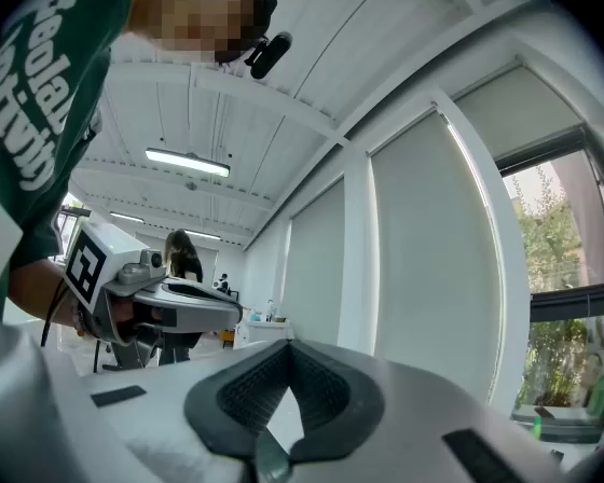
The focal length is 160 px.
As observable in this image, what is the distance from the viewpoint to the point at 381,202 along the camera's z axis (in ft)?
4.234

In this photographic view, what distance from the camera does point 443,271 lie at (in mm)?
746

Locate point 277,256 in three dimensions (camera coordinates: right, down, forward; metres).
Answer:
(-0.401, 0.240, 2.683)

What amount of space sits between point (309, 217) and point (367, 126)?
1340 millimetres

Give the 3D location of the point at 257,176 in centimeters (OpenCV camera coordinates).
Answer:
(-69.9, -104.7, 249.0)

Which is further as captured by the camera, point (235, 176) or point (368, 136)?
point (235, 176)

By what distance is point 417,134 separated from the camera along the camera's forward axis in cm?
106.4

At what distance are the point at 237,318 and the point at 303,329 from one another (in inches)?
73.35

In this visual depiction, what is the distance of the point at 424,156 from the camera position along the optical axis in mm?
997

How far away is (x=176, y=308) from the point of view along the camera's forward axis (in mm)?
105

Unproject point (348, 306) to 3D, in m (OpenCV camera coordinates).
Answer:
(0.351, 0.476, 1.133)

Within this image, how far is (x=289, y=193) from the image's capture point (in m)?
2.594

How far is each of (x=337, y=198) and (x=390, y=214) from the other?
0.806 metres

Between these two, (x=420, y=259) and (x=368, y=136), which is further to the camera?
(x=368, y=136)

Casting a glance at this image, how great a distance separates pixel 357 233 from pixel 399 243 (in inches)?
13.25

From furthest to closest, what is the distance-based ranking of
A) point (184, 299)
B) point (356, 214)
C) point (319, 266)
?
point (319, 266) > point (356, 214) > point (184, 299)

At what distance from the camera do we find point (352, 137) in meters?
1.658

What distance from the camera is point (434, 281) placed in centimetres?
78.0

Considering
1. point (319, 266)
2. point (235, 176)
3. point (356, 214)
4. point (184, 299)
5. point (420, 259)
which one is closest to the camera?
point (184, 299)

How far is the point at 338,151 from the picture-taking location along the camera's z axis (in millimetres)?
1962

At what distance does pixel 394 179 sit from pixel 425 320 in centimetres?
105.0

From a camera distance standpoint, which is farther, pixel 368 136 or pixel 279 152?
pixel 279 152

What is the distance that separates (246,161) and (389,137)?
6.041 feet
